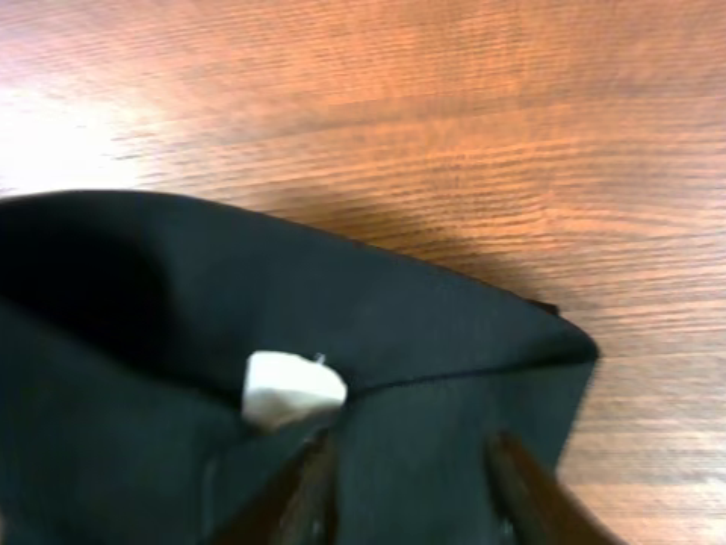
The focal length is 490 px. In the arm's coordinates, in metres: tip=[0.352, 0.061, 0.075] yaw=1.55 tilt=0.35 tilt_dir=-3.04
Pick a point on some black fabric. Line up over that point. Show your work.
Black fabric: at (124, 289)
Where the gripper would land: (431, 353)
Gap right in the picture ≈ -0.110 m
Gap up in the picture ≈ 0.022 m
Picture right, in the arm's axes = (cos(yaw), sin(yaw)) = (cos(1.55), sin(1.55)) = (0.021, 1.000)
Picture up, in the arm's axes = (-sin(yaw), cos(yaw)) = (-1.000, 0.021)
Move = gap right × picture right + gap up × picture up = -0.110 × (0.021, 1.000) + 0.022 × (-1.000, 0.021) = (-0.024, -0.110) m
Goal = tip + move = (0.352, 0.061) + (-0.024, -0.110) = (0.328, -0.049) m
Length of the move = √((-0.024)² + (-0.110)²) = 0.113 m
Lined up to begin with (within 0.02 m)? 0.113 ≥ 0.02, so no
